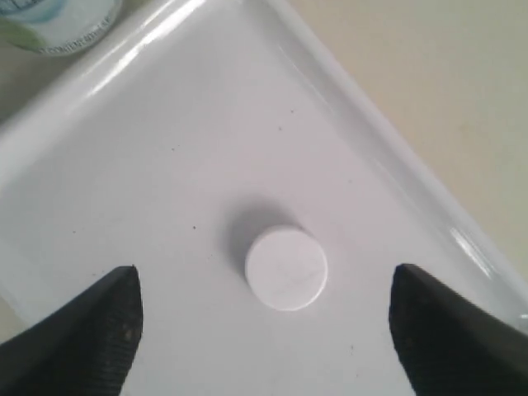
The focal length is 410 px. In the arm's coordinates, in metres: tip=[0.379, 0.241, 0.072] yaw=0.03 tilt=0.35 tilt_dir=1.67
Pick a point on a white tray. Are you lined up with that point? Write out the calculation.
White tray: pixel (209, 127)
Where the gripper would land: (267, 248)
Error right in the image ~ -0.030 m
Error up in the image ~ 0.061 m
Image right, in the arm's axes = (cos(yaw), sin(yaw)) = (cos(0.03), sin(0.03)) = (1.000, 0.030)
Image up, in the arm's axes = (-sin(yaw), cos(yaw)) = (-0.030, 1.000)
Move = error right * image right + error up * image up = -0.030 * (1.000, 0.030) + 0.061 * (-0.030, 1.000) = (-0.032, 0.060) m
Target = tip + move = (0.379, 0.241) + (-0.032, 0.060) = (0.347, 0.301) m
Distance to move = sqrt((-0.032)**2 + 0.060**2) = 0.068 m
Lined up (within 0.02 m)? 0.068 >= 0.02, so no
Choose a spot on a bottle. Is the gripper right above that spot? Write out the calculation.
Bottle: pixel (52, 28)
Where the gripper would land: (267, 248)
Error right in the image ~ -0.095 m
Error up in the image ~ 0.099 m
Image right, in the arm's axes = (cos(yaw), sin(yaw)) = (cos(0.03), sin(0.03)) = (1.000, 0.030)
Image up, in the arm's axes = (-sin(yaw), cos(yaw)) = (-0.030, 1.000)
Move = error right * image right + error up * image up = -0.095 * (1.000, 0.030) + 0.099 * (-0.030, 1.000) = (-0.098, 0.096) m
Target = tip + move = (0.379, 0.241) + (-0.098, 0.096) = (0.281, 0.337) m
Distance to move = sqrt((-0.098)**2 + 0.096**2) = 0.137 m
Lined up (within 0.02 m)? 0.137 >= 0.02, so no
